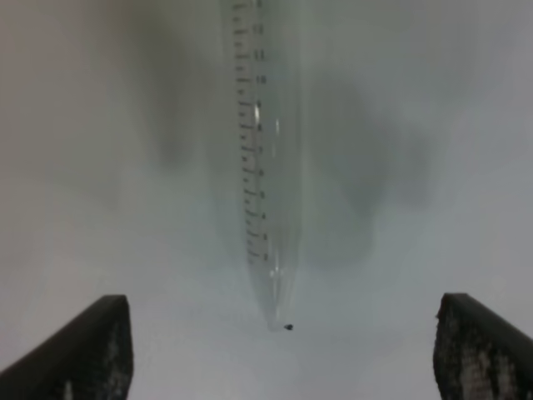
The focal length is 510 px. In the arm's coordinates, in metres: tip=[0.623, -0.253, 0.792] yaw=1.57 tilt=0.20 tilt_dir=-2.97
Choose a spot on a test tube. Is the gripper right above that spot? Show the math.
Test tube: at (265, 167)
Where the gripper would land: (276, 259)
Gap right in the picture ≈ -0.004 m
Gap up in the picture ≈ 0.031 m
Picture right, in the arm's axes = (cos(yaw), sin(yaw)) = (cos(1.57), sin(1.57)) = (0.001, 1.000)
Picture up, in the arm's axes = (-sin(yaw), cos(yaw)) = (-1.000, 0.001)
Move = gap right × picture right + gap up × picture up = -0.004 × (0.001, 1.000) + 0.031 × (-1.000, 0.001) = (-0.031, -0.004) m
New position = tip + move = (0.623, -0.253) + (-0.031, -0.004) = (0.592, -0.257) m
Distance to move = √((-0.031)² + (-0.004)²) = 0.031 m
Lined up (within 0.02 m)? 0.031 ≥ 0.02, so no
